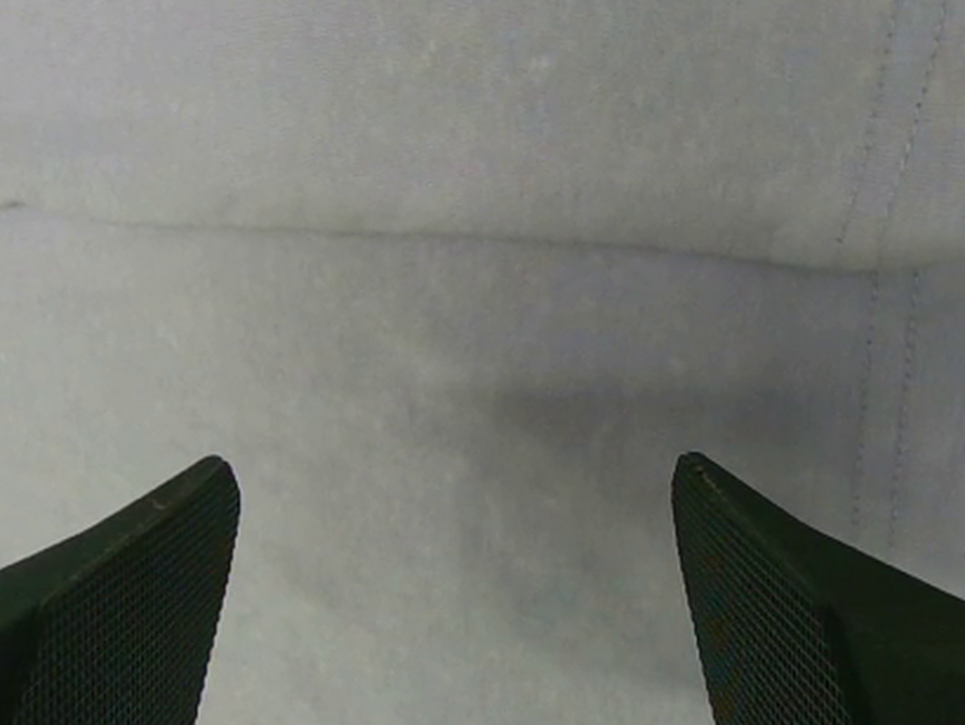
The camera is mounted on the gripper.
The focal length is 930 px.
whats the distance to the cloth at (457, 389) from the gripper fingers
around 3.7cm
